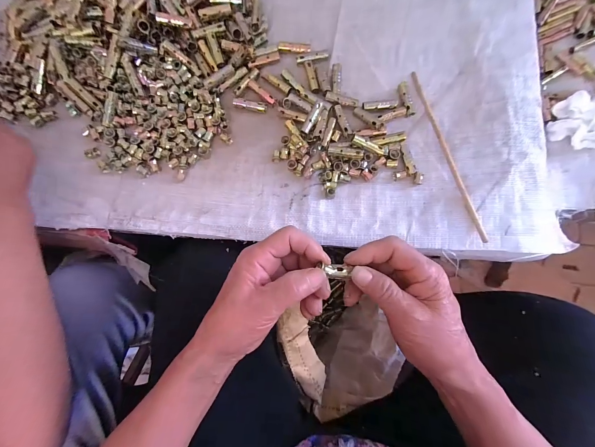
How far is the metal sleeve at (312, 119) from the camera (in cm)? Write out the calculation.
Edge pixels: (321, 101), (304, 134)
Real size ~ 4.3 cm
Size in pixels = sqrt((321 - 304)**2 + (134 - 101)**2) = 37 px
Focal length ~ 250 px
Depth = focal length * real size / size in pixels = 250 * 4.3 / 37 = 29.1 cm
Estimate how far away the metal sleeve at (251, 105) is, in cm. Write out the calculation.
Edge pixels: (232, 101), (266, 109)
Real size ~ 4.3 cm
Size in pixels = sqrt((266 - 232)**2 + (109 - 101)**2) = 35 px
Depth = focal length * real size / size in pixels = 250 * 4.3 / 35 = 30.7 cm
